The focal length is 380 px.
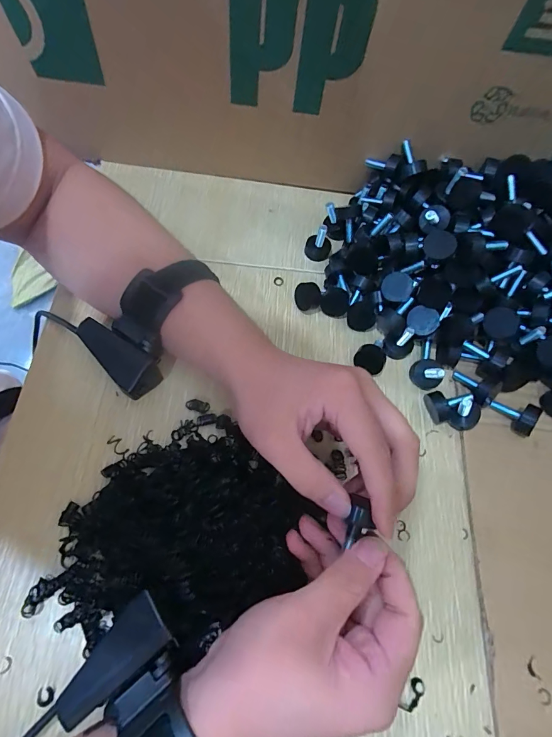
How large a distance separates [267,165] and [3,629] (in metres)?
0.427

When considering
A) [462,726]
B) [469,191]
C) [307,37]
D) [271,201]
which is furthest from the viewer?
[271,201]

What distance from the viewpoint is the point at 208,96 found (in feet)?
1.066

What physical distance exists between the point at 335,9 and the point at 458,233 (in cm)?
18.1

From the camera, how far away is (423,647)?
0.259 metres

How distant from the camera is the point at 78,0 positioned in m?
0.265

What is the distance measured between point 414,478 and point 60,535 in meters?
0.237

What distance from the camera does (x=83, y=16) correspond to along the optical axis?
273mm

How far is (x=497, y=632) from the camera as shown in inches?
10.32

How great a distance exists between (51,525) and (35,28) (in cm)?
37.9

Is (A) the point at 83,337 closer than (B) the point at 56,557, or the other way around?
(B) the point at 56,557

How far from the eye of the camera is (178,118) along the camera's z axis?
0.352 metres

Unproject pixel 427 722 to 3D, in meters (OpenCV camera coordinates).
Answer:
(0.092, 0.216, 0.243)

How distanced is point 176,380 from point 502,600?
28.1 cm

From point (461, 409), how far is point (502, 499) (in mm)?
74

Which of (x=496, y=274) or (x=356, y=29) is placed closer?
(x=356, y=29)

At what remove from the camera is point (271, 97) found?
0.315 metres

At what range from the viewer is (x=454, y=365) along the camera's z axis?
332 mm

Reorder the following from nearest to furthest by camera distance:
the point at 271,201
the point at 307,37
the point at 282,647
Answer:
the point at 282,647 → the point at 307,37 → the point at 271,201

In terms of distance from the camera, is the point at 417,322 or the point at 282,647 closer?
the point at 282,647

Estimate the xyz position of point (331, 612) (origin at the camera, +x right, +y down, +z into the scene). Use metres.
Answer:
(0.027, 0.120, 0.192)

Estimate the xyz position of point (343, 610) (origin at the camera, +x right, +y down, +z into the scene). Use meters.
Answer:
(0.033, 0.120, 0.194)

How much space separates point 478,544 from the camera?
11.26 inches
